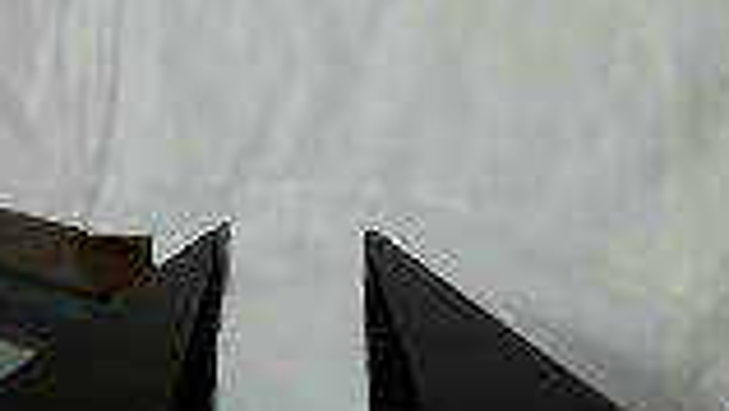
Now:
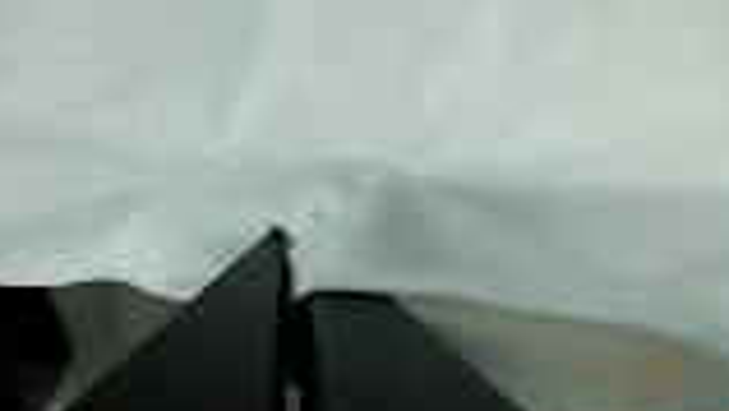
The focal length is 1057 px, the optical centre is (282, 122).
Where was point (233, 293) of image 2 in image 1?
on the gripper
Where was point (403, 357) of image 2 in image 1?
on the gripper
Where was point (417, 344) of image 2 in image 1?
on the gripper
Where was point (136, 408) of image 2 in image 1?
on the gripper
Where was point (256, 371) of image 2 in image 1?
on the gripper
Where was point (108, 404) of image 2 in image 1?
on the gripper
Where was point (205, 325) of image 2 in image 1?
on the gripper
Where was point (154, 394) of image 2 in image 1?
on the gripper
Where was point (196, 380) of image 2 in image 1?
on the gripper
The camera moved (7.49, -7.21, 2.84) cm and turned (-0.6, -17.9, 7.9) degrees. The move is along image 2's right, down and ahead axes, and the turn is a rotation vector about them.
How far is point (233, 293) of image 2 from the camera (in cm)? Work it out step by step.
Match in image 1: it moves with the camera, so can't triangulate
Depth by eye ≈ 16.5 cm
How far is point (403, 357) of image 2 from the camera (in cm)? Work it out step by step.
Match in image 1: it moves with the camera, so can't triangulate
Depth by eye ≈ 14.2 cm
